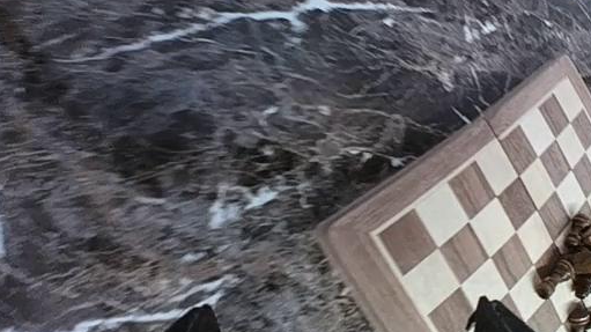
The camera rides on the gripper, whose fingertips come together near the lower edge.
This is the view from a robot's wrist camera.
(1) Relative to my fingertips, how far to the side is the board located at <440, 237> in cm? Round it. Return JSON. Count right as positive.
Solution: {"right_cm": 6}
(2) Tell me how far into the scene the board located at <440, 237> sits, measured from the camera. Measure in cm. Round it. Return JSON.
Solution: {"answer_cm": 24}
